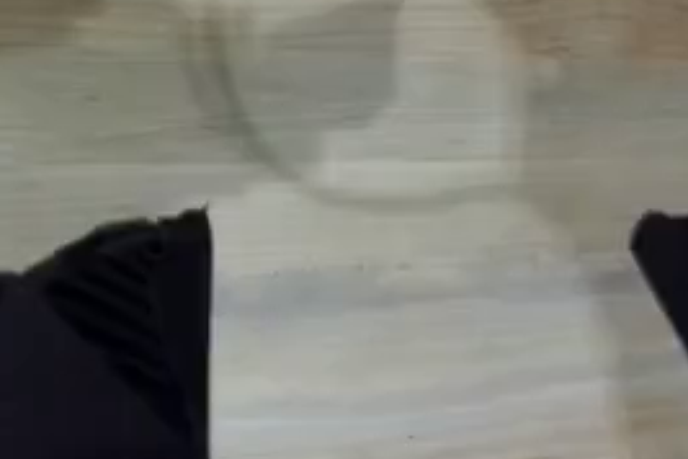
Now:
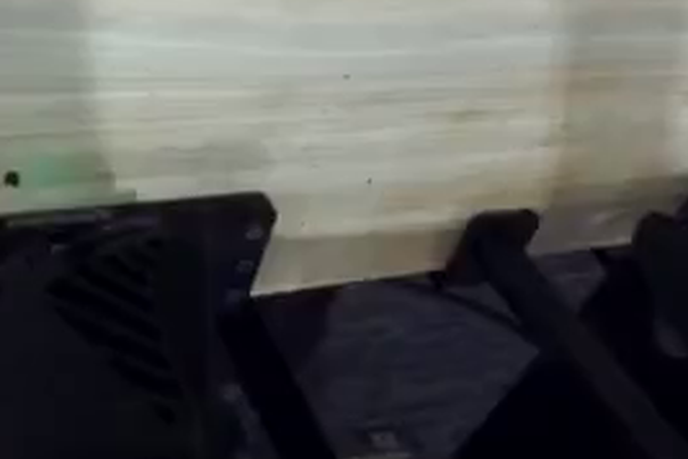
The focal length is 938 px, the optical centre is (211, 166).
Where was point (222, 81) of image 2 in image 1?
[300, 451]
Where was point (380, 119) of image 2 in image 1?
out of view
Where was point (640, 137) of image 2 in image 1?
out of view
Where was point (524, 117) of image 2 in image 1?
out of view
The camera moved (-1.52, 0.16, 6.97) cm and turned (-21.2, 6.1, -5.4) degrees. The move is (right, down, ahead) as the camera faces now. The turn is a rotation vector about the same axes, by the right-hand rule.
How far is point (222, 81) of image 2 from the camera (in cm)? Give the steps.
Same point in image 1: (300, 451)
Lens distortion: small
Corrected for the turn = (300, 451) rotated by (21.2, -6.1, 5.4) degrees = (187, 97)
Parallax in x = 187 - 222 = -35 px
Pixels from centre = 187 - 211 = -24 px
Depth = (focal length * move right - pixels from centre * move ahead) / parallax = (938 * (-1.52) - (-24) * 6.97) / (-35) = (-1425.76 - (-167.28)) / (-35) = -1258.48 / (-35) = 36.0 cm
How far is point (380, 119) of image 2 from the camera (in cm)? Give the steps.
Same point in image 1: out of view, so can't triangulate
Depth ~ 41.6 cm
